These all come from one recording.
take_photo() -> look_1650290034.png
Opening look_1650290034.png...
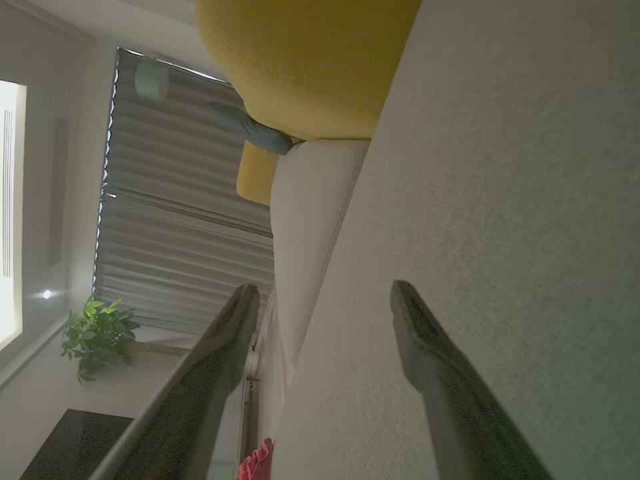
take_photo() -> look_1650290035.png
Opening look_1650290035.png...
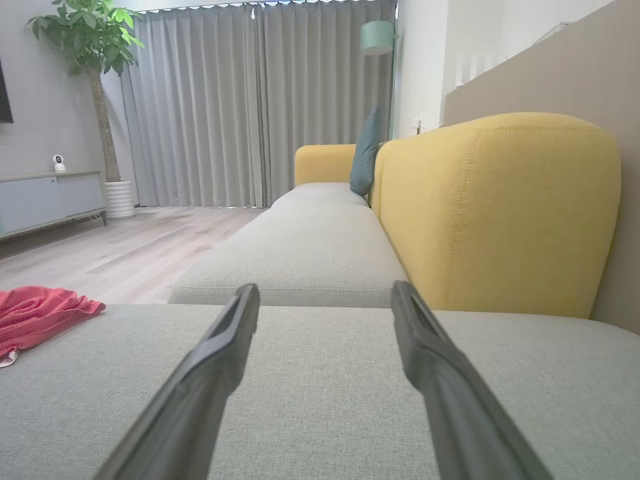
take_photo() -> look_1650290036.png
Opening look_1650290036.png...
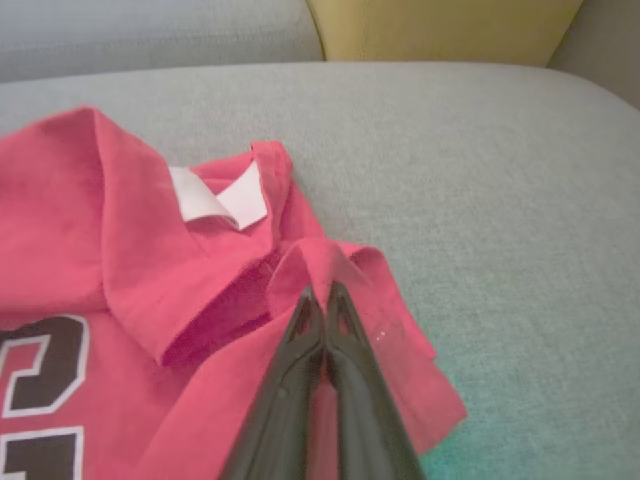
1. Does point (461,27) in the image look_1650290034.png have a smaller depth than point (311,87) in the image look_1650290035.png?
Yes
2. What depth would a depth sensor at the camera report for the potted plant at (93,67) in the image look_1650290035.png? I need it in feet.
9.9ft
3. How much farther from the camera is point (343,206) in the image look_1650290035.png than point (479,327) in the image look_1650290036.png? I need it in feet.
4.6ft
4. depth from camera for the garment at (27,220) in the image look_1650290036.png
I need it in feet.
0.4ft
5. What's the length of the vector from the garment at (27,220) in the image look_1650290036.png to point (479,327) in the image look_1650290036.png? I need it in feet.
0.7ft
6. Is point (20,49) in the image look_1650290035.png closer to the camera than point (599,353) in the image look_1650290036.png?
No
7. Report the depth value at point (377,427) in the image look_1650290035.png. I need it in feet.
0.9ft
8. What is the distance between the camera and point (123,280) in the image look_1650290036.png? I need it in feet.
0.4ft
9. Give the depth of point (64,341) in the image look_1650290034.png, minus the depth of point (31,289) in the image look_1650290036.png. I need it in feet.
9.7ft
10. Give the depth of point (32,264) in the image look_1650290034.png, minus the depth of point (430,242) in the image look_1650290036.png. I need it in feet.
9.6ft
